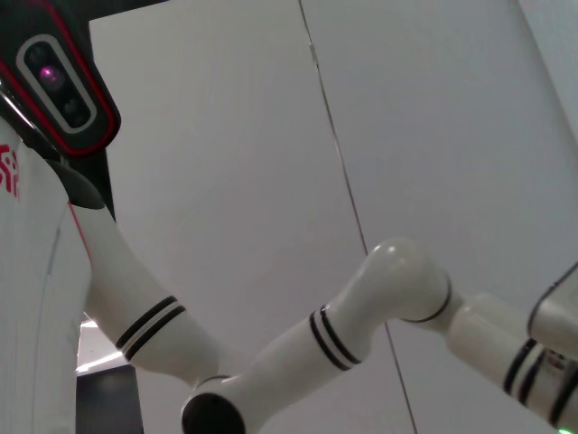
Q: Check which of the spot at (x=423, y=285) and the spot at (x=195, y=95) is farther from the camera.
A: The spot at (x=195, y=95)
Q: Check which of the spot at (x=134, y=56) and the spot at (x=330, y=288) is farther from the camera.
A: The spot at (x=134, y=56)
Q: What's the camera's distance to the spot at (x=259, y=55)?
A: 1006 mm
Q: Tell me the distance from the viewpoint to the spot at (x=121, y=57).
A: 1036 mm
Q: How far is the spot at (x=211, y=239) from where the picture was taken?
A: 910 mm
